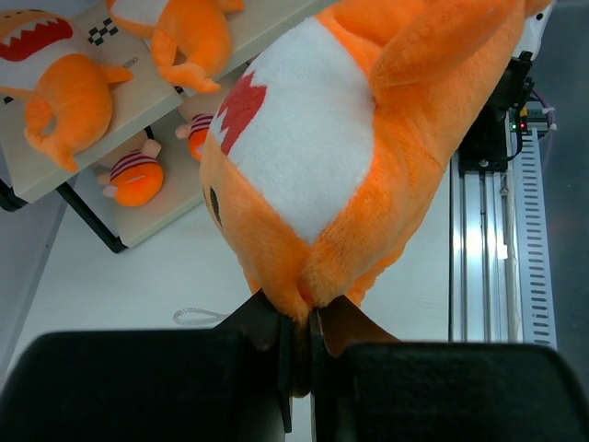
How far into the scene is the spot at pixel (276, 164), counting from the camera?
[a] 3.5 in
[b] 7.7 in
[a] 3.5 in

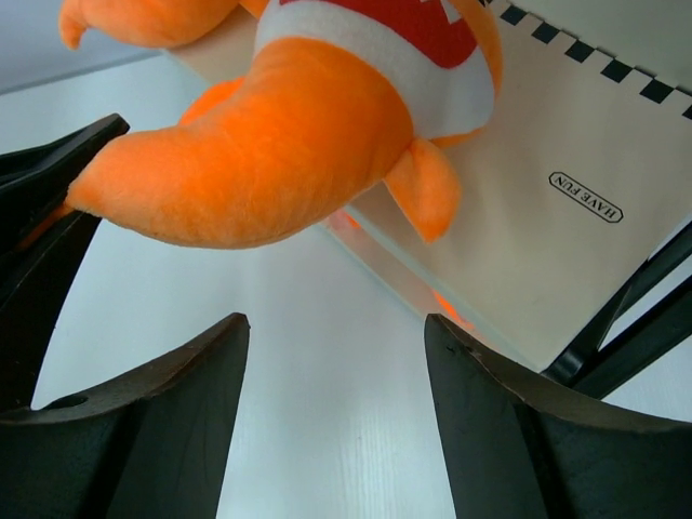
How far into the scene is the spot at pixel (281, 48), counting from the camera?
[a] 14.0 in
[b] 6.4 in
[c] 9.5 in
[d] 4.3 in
[b] 6.4 in

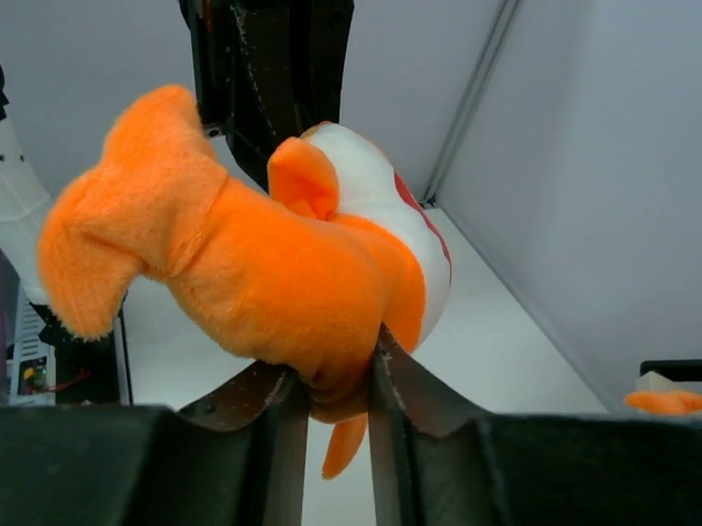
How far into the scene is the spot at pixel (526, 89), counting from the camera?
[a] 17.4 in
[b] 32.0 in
[b] 32.0 in

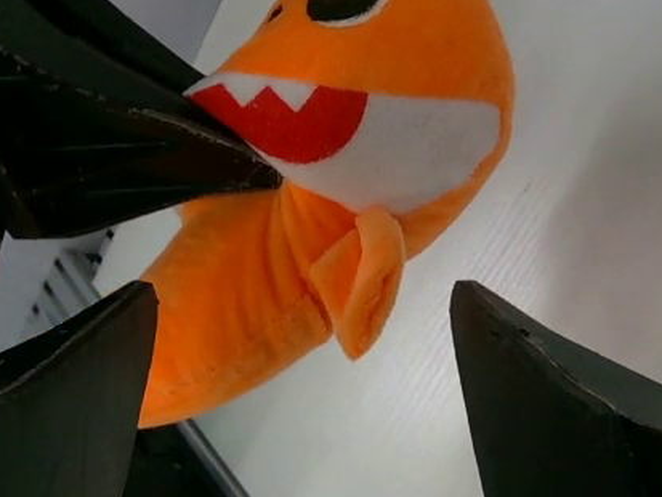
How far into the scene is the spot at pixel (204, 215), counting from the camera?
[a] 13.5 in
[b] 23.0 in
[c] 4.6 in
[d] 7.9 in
[d] 7.9 in

